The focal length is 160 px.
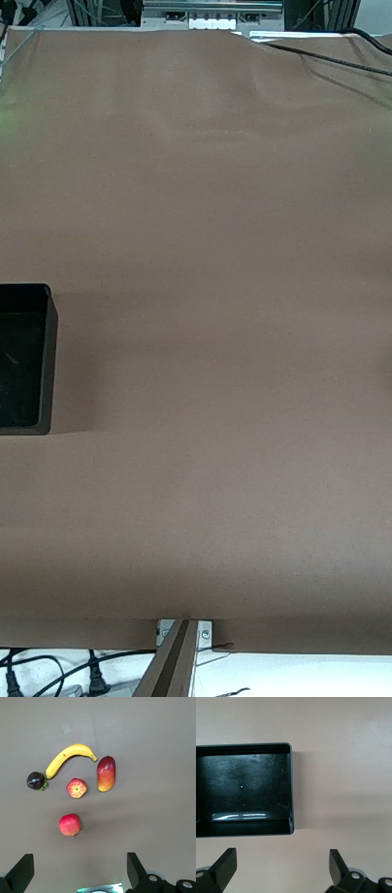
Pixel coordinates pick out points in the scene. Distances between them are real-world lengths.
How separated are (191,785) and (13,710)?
0.688 meters

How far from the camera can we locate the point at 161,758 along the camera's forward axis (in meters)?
0.575

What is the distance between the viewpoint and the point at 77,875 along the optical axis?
656 mm

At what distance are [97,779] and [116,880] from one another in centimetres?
43.2

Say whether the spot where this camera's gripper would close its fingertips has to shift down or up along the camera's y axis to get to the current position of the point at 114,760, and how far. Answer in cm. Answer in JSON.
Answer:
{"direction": "up", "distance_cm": 18.8}

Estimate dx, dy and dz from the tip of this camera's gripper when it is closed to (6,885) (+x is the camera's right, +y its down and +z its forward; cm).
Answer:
(-4.2, -0.6, -6.5)

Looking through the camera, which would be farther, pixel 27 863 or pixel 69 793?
pixel 69 793

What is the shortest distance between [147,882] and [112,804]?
50.1 cm

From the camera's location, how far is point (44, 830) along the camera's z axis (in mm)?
613

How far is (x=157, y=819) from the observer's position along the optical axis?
618mm

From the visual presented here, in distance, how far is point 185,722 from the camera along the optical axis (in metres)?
0.555

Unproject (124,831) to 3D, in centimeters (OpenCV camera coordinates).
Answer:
(10.4, 14.2, 62.4)

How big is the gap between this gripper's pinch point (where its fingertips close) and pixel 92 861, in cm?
52.5

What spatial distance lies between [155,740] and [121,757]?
0.132 metres

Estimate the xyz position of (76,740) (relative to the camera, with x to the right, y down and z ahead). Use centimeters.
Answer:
(-7.6, -19.2, 55.5)

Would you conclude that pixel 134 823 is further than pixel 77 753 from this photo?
Yes

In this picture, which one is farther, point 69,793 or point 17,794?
point 17,794

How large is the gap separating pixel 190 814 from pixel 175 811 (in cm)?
6.2

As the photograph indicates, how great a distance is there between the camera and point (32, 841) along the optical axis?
24.44 inches

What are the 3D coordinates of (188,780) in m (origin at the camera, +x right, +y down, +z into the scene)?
(0.334, -0.053, 0.593)

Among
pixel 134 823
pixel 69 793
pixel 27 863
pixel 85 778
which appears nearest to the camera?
pixel 27 863

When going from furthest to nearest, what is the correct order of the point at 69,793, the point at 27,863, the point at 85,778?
the point at 85,778 → the point at 69,793 → the point at 27,863

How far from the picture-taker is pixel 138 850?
641mm

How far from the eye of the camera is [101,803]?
1.969 ft

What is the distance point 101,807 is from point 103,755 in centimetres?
19.3

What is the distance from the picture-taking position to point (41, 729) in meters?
0.544

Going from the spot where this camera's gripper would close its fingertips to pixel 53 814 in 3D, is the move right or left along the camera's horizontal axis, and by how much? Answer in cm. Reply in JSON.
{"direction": "left", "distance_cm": 15.5}
